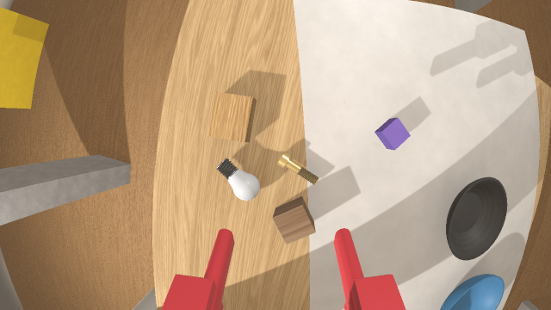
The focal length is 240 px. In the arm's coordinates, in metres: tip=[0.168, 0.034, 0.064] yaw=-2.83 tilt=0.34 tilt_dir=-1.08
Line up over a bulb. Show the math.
Bulb: pixel (239, 181)
Where the gripper would land: (290, 192)
Gap right in the image ≈ -0.049 m
Gap up in the image ≈ 0.017 m
Image right, in the arm's axes = (cos(yaw), sin(yaw)) = (cos(-2.83), sin(-2.83)) = (-0.952, -0.307)
Image up, in the arm's axes = (-sin(yaw), cos(yaw)) = (0.307, -0.952)
Move = gap right × image right + gap up × image up = -0.049 × (-0.952, -0.307) + 0.017 × (0.307, -0.952) = (0.052, -0.001) m
Goal = tip + move = (0.168, 0.034) + (0.052, -0.001) = (0.220, 0.033) m
Distance to move = √(0.052² + (-0.001)²) = 0.052 m
Lined up before the move (within 0.02 m)? 0.052 ≥ 0.02, so no
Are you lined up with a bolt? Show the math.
Bolt: pixel (296, 168)
Where the gripper would land: (290, 192)
Gap right in the image ≈ 0.006 m
Gap up in the image ≈ 0.029 m
Image right, in the arm's axes = (cos(yaw), sin(yaw)) = (cos(-2.83), sin(-2.83)) = (-0.952, -0.307)
Image up, in the arm's axes = (-sin(yaw), cos(yaw)) = (0.307, -0.952)
Move = gap right × image right + gap up × image up = 0.006 × (-0.952, -0.307) + 0.029 × (0.307, -0.952) = (0.003, -0.029) m
Goal = tip + move = (0.168, 0.034) + (0.003, -0.029) = (0.171, 0.005) m
Distance to move = √(0.003² + (-0.029)²) = 0.029 m
Lined up (within 0.02 m)? 0.029 ≥ 0.02, so no
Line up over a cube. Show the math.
Cube: pixel (294, 220)
Where the gripper would land: (290, 192)
Gap right in the image ≈ 0.004 m
Gap up in the image ≈ -0.020 m
Image right, in the arm's axes = (cos(yaw), sin(yaw)) = (cos(-2.83), sin(-2.83)) = (-0.952, -0.307)
Image up, in the arm's axes = (-sin(yaw), cos(yaw)) = (0.307, -0.952)
Move = gap right × image right + gap up × image up = 0.004 × (-0.952, -0.307) + (-0.020) × (0.307, -0.952) = (-0.010, 0.018) m
Goal = tip + move = (0.168, 0.034) + (-0.010, 0.018) = (0.158, 0.052) m
Distance to move = √((-0.010)² + 0.018²) = 0.021 m
Lined up before the move (within 0.02 m)? 0.021 ≥ 0.02, so no
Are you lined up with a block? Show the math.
Block: pixel (232, 117)
Where the gripper would land: (290, 192)
Gap right in the image ≈ -0.056 m
Gap up in the image ≈ 0.079 m
Image right, in the arm's axes = (cos(yaw), sin(yaw)) = (cos(-2.83), sin(-2.83)) = (-0.952, -0.307)
Image up, in the arm's axes = (-sin(yaw), cos(yaw)) = (0.307, -0.952)
Move = gap right × image right + gap up × image up = -0.056 × (-0.952, -0.307) + 0.079 × (0.307, -0.952) = (0.078, -0.058) m
Goal = tip + move = (0.168, 0.034) + (0.078, -0.058) = (0.246, -0.024) m
Distance to move = √(0.078² + (-0.058)²) = 0.097 m
Lined up (within 0.02 m)? 0.097 ≥ 0.02, so no
